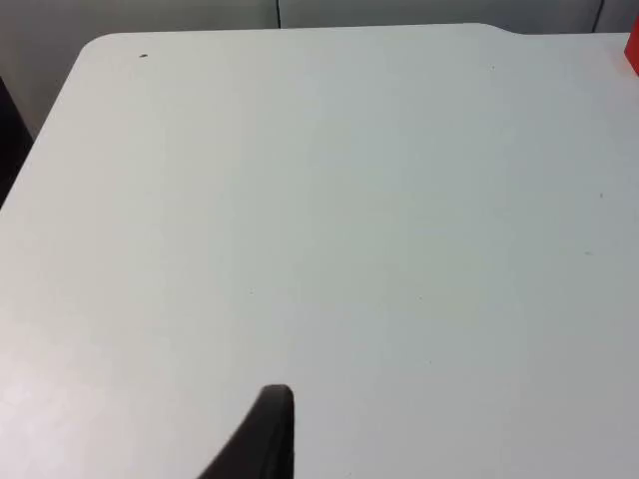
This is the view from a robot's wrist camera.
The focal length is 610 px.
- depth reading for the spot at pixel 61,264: 21.1 inches
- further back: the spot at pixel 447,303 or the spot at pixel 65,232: The spot at pixel 65,232
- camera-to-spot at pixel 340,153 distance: 24.3 inches
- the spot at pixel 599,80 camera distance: 26.5 inches
